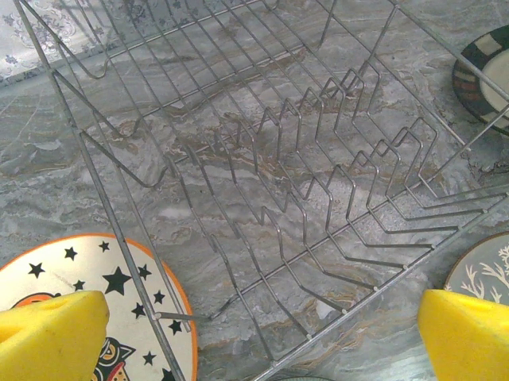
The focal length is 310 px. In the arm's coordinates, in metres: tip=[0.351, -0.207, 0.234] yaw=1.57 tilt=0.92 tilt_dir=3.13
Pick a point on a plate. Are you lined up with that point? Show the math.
Plate: at (73, 263)
Spot straight below the gripper: (259, 335)
Error right in the picture ≈ -0.176 m
Error up in the picture ≈ 0.060 m
Picture right, in the arm's axes = (cos(yaw), sin(yaw)) = (cos(1.57), sin(1.57)) = (0.001, 1.000)
Picture up, in the arm's axes = (-sin(yaw), cos(yaw)) = (-1.000, 0.001)
Move = error right × picture right + error up × picture up = -0.176 × (0.001, 1.000) + 0.060 × (-1.000, 0.001) = (-0.060, -0.176) m
Goal = tip + move = (0.351, -0.207) + (-0.060, -0.176) = (0.291, -0.383) m
Length of the move = √((-0.060)² + (-0.176)²) = 0.186 m
Lined up (within 0.02 m)? 0.186 ≥ 0.02, so no
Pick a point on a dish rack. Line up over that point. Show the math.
Dish rack: at (273, 106)
Spot straight below the gripper: (259, 335)
Error right in the picture ≈ 0.017 m
Error up in the picture ≈ 0.263 m
Picture right, in the arm's axes = (cos(yaw), sin(yaw)) = (cos(1.57), sin(1.57)) = (0.001, 1.000)
Picture up, in the arm's axes = (-sin(yaw), cos(yaw)) = (-1.000, 0.001)
Move = error right × picture right + error up × picture up = 0.017 × (0.001, 1.000) + 0.263 × (-1.000, 0.001) = (-0.263, 0.017) m
Goal = tip + move = (0.351, -0.207) + (-0.263, 0.017) = (0.088, -0.190) m
Length of the move = √((-0.263)² + 0.017²) = 0.264 m
Lined up before moving (within 0.02 m)? 0.264 ≥ 0.02, so no
